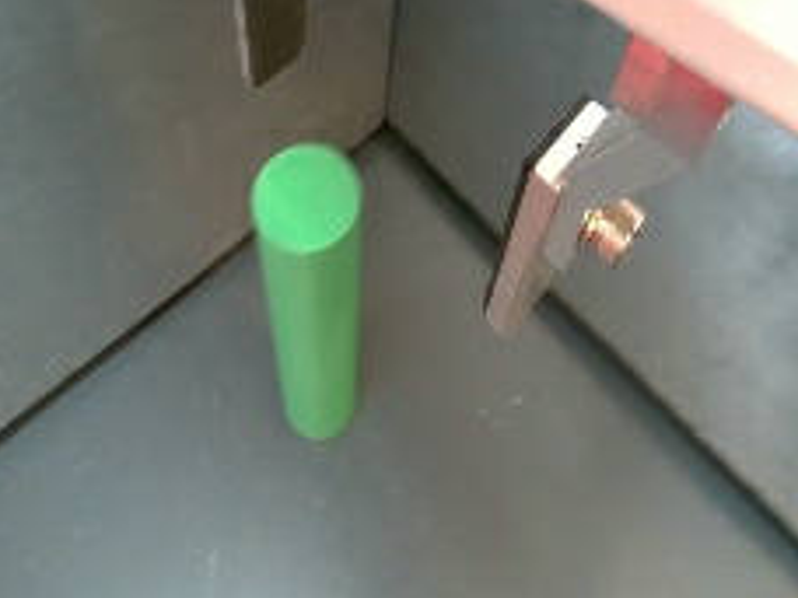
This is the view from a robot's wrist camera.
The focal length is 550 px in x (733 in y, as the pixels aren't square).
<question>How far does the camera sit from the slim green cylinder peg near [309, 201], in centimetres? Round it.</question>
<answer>16 centimetres</answer>
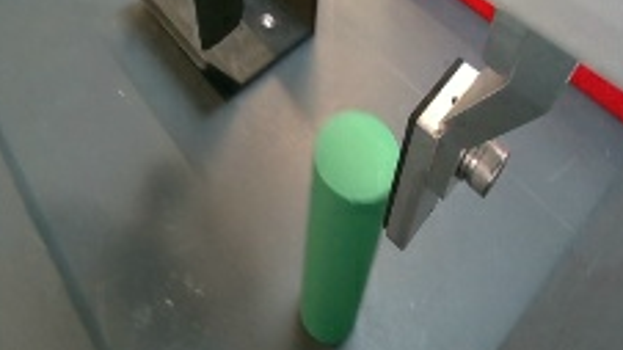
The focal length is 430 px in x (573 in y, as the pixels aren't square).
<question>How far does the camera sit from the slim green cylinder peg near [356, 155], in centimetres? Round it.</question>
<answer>16 centimetres</answer>
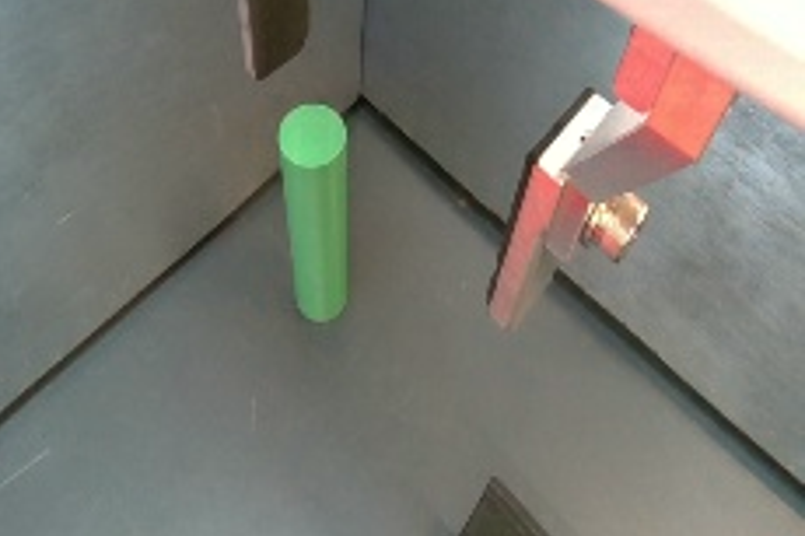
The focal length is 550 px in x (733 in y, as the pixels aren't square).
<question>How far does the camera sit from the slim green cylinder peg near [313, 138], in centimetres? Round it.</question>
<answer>26 centimetres</answer>
